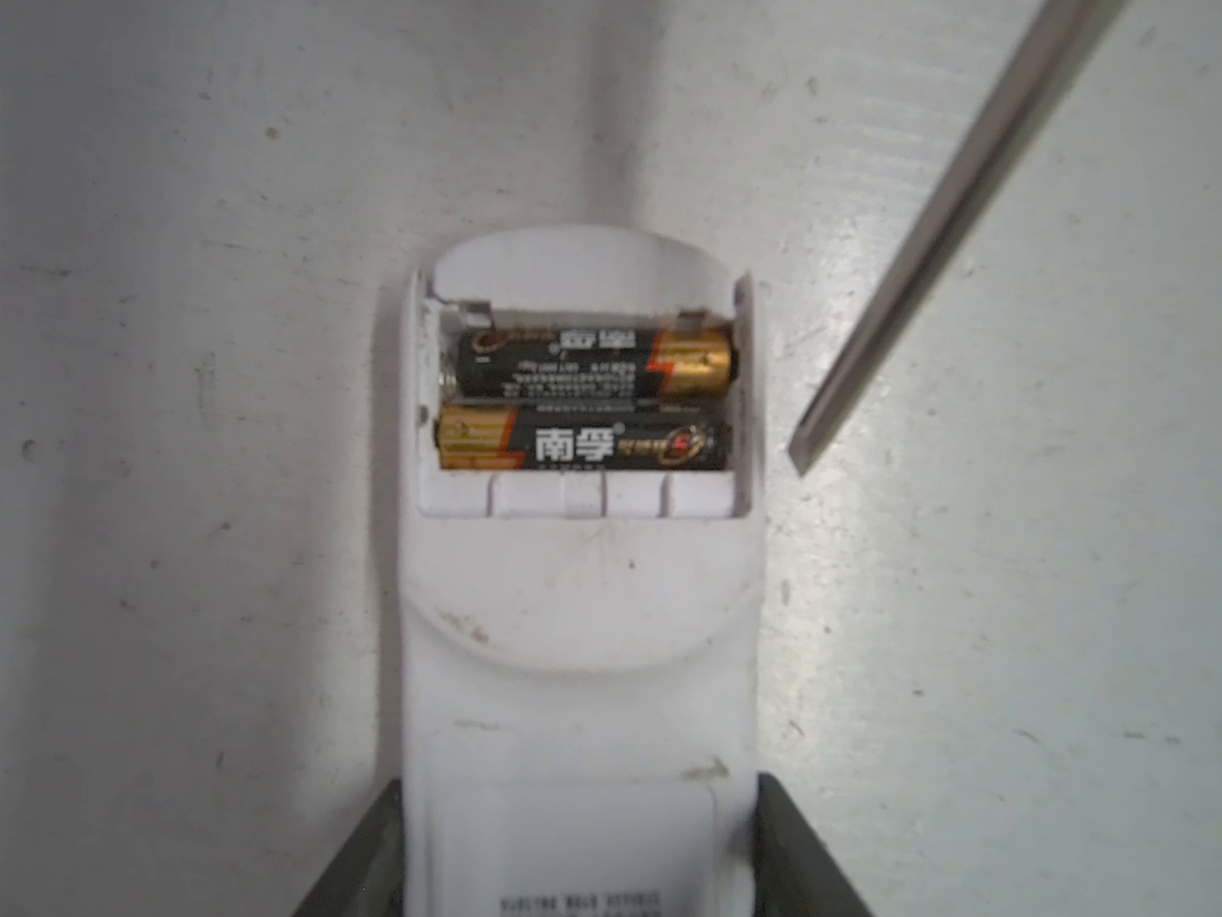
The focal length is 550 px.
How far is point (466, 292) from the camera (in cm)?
8.5
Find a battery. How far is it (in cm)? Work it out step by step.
Location: (549, 362)
Opposite edges: (449, 362), (736, 364)
Apparent size = sqrt((736 - 449)^2 + (364 - 362)^2) = 287 px
Physical size ≈ 4.4 cm
Distance from the camera = focal length * physical size / apparent size = 550 * 4.4 / 287 = 8.4 cm
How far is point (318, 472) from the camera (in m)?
0.10
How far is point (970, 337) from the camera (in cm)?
10.1
